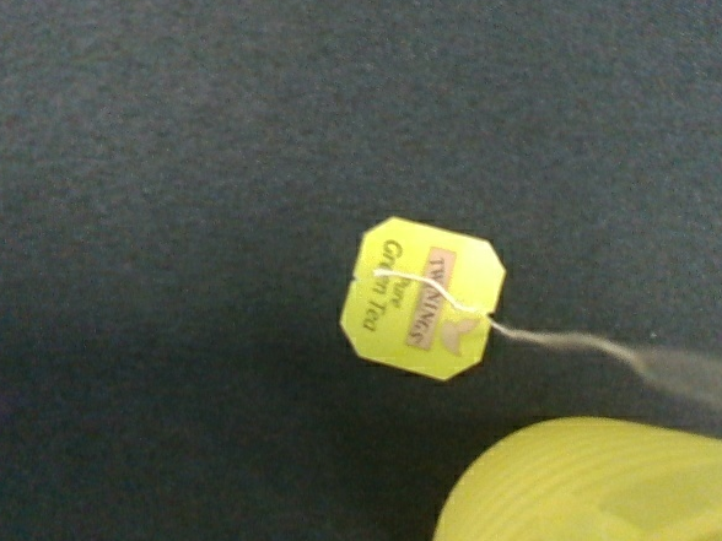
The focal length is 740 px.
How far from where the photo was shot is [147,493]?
14.8 centimetres

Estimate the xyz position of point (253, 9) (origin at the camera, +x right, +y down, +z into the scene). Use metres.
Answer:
(-0.021, -0.052, 0.148)

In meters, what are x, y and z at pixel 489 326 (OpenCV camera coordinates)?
(0.025, 0.011, 0.147)

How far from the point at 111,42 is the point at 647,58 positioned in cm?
10.5

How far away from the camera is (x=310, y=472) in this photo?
148mm

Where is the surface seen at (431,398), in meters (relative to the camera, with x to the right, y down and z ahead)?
(0.014, 0.025, 0.147)

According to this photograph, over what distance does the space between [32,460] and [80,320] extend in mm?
29

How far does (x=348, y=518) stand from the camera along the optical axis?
14.8 centimetres

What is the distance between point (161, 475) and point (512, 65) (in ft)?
0.349

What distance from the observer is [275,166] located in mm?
148

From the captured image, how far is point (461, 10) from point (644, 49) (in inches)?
1.43

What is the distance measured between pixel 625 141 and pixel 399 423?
0.232 feet

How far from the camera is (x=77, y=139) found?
0.148 meters

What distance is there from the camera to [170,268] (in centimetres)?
14.8

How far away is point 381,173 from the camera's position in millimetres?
147

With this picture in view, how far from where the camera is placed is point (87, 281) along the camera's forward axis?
14.8 cm

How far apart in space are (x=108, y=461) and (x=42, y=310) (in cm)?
3.3

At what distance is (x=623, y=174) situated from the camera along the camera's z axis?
0.147m
